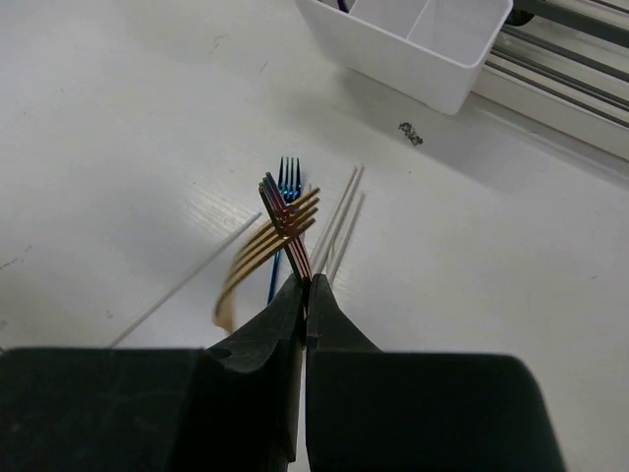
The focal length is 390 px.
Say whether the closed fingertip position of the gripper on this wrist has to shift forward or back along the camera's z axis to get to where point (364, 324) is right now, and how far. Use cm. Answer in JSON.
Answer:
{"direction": "forward", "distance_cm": 18.9}

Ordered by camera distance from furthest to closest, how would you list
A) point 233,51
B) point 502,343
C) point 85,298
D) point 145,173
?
1. point 233,51
2. point 145,173
3. point 85,298
4. point 502,343

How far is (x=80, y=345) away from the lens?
359 mm

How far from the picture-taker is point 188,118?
40.9 cm

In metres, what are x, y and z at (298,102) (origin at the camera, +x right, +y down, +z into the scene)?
(-0.026, -0.135, 0.400)

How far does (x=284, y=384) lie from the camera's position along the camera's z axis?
43mm

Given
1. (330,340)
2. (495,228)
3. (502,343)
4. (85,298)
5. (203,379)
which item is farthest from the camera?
(85,298)

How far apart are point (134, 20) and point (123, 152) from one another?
17.2cm

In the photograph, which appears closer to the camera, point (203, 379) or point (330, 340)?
point (203, 379)

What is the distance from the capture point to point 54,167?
41.0 cm

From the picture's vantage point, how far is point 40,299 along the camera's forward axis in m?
0.374

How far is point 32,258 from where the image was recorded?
1.267 ft

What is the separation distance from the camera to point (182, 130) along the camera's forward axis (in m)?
0.406

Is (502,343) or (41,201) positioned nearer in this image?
(502,343)

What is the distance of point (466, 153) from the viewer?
0.368 metres

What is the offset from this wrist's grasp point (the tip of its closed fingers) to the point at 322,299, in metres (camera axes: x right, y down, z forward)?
(0.006, 0.000, -0.037)

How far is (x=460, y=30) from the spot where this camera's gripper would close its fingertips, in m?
0.207

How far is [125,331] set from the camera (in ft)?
1.173

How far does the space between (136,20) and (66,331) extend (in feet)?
1.170

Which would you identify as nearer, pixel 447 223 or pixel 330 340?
pixel 330 340

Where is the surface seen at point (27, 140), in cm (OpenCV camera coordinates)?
(-32.8, -10.3, 42.2)

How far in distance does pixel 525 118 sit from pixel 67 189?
0.470 meters

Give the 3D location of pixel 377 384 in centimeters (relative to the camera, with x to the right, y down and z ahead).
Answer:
(0.4, 1.2, 3.2)

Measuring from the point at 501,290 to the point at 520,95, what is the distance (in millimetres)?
171

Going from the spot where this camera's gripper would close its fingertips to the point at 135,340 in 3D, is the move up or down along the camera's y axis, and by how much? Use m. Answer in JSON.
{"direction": "down", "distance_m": 0.080}

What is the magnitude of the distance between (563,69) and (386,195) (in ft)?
0.593

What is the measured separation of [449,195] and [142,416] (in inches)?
14.11
